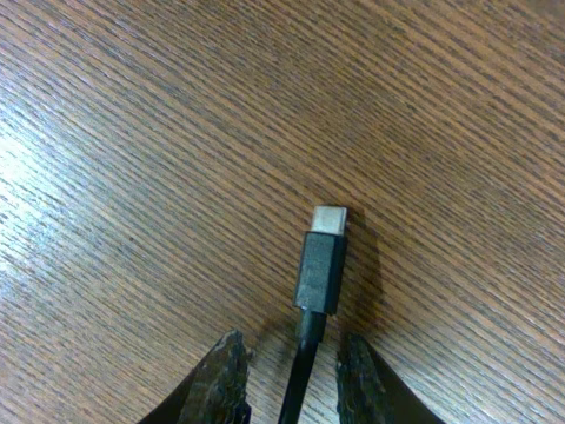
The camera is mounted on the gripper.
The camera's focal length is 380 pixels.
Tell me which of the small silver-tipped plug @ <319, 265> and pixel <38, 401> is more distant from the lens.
Pixel <38, 401> is deeper.
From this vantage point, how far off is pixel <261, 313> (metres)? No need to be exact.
0.10m, roughly.
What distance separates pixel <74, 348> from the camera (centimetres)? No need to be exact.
Pixel <74, 348> sits about 11cm away.
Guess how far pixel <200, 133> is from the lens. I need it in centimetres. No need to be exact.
10cm.
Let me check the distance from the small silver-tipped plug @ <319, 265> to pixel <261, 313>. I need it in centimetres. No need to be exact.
Just about 2cm.
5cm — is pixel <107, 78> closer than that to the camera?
no
